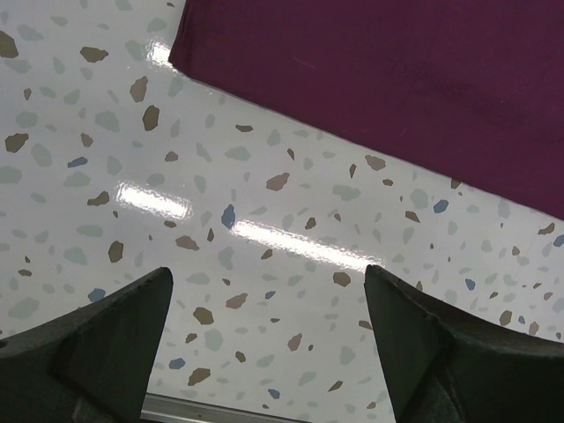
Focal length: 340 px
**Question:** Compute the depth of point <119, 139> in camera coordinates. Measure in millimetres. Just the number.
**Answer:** 276

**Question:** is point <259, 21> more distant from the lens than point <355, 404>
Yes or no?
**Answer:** no

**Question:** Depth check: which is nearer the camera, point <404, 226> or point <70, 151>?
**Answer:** point <70, 151>

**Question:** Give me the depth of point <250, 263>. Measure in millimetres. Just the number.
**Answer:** 316

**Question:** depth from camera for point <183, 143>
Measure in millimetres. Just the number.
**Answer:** 284

